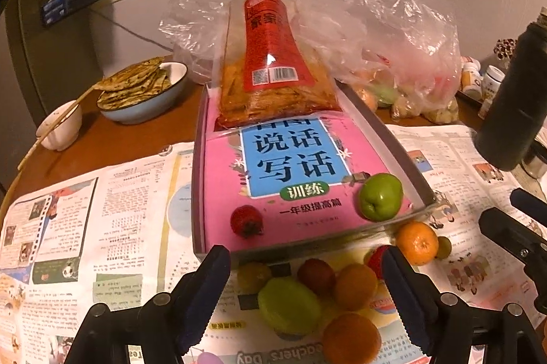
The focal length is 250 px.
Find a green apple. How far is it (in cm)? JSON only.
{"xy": [380, 198], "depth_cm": 20.4}
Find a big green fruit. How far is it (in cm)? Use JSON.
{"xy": [290, 307], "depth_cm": 15.2}
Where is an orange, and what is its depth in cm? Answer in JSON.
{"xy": [416, 239], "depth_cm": 19.7}
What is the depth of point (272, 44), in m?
0.29
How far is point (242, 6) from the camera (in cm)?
30.0
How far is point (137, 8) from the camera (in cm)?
72.6
